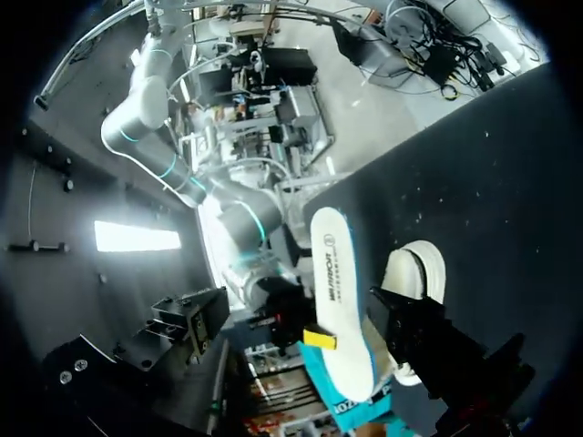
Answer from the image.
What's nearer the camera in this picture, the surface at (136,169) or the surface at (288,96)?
The surface at (288,96) is in front.

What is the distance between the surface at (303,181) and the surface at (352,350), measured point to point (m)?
Around 1.34 m, point to point.

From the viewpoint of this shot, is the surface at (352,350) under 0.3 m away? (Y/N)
Y

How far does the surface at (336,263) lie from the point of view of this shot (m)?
Depth: 0.18 m.

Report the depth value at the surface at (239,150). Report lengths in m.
Approximately 3.57 m.

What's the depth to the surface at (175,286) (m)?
3.75 m.

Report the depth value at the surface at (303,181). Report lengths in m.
Around 1.42 m.

